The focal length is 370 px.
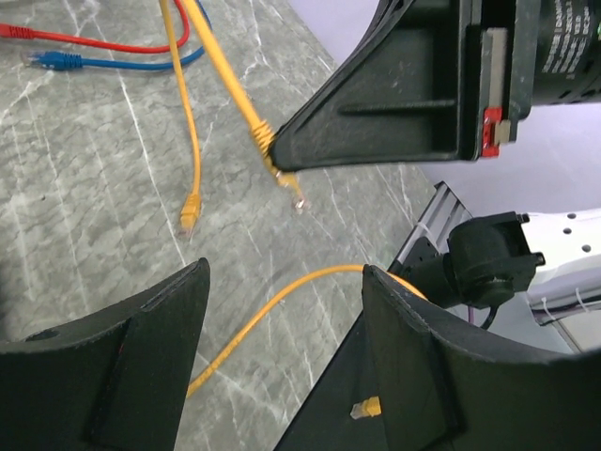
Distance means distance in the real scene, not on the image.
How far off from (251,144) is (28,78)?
0.685 feet

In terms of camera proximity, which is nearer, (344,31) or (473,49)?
(473,49)

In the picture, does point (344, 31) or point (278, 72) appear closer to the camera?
point (278, 72)

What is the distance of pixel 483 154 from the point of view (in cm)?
14.7

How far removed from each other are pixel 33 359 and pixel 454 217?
670 millimetres

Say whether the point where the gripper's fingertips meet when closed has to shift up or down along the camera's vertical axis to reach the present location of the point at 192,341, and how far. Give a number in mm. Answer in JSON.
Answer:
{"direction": "down", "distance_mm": 22}

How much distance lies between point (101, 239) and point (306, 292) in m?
0.192

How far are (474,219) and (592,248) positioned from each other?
0.103 m

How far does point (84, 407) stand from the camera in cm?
6.5

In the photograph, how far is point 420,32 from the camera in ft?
0.493

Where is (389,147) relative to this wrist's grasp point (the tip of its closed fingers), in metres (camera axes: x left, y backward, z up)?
(-0.045, -0.011, 0.053)

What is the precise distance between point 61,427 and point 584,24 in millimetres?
212

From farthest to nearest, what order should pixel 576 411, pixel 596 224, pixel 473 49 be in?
1. pixel 596 224
2. pixel 473 49
3. pixel 576 411

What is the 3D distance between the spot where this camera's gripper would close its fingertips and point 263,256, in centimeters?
21.3

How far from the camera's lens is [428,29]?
0.150m

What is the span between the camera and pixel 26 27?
1.036 ft

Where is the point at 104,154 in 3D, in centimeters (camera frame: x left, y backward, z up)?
(16.4, -30.8, 6.2)

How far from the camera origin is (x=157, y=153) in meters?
0.340

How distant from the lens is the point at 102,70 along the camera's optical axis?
34.3cm

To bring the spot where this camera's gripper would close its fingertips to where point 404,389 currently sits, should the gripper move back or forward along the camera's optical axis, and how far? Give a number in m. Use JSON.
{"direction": "back", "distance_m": 0.059}

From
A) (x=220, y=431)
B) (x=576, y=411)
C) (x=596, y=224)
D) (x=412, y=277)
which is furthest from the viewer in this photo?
(x=412, y=277)

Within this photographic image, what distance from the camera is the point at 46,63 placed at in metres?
0.308

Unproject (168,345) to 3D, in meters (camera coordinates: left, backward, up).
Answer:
(0.038, -0.106, -0.034)

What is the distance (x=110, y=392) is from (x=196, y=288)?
0.059 meters

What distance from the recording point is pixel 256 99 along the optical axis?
18.29 inches

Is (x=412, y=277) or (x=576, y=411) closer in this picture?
(x=576, y=411)

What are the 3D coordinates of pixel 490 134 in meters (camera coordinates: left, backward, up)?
(-0.076, -0.146, 0.037)
